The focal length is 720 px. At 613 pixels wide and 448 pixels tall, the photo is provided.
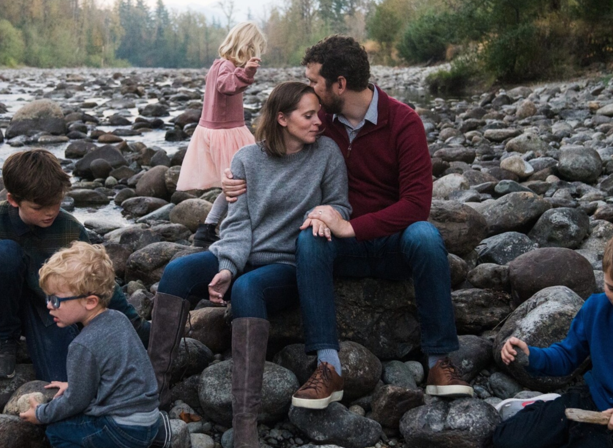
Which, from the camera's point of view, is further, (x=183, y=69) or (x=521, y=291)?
(x=183, y=69)

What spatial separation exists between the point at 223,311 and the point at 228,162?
2.22 m

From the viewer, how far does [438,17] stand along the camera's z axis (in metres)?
24.8

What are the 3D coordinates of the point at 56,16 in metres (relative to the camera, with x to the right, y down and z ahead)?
(-21.84, -18.11, 61.23)

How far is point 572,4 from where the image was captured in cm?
1759

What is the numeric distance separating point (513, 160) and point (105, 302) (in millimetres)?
5712

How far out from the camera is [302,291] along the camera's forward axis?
3.04 meters

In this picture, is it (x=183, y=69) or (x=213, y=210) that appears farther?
(x=183, y=69)

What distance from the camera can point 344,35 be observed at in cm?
355

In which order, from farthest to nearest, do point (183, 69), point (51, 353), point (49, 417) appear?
point (183, 69) → point (51, 353) → point (49, 417)

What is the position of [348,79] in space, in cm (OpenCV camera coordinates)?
(19, -67, 336)

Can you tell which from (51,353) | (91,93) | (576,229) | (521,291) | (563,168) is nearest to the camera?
(51,353)

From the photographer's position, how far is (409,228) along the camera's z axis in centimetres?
322

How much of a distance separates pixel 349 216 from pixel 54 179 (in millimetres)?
1325

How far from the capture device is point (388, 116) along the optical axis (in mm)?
3422

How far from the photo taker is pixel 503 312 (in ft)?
12.5

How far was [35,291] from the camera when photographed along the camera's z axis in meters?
3.17

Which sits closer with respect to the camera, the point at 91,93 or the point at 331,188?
the point at 331,188

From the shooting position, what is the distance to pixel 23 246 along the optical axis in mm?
3203

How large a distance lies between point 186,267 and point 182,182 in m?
2.78

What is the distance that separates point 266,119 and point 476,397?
1.54 metres

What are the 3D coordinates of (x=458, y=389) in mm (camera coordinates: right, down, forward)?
(605, 660, 2969)

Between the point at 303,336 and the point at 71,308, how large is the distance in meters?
1.17
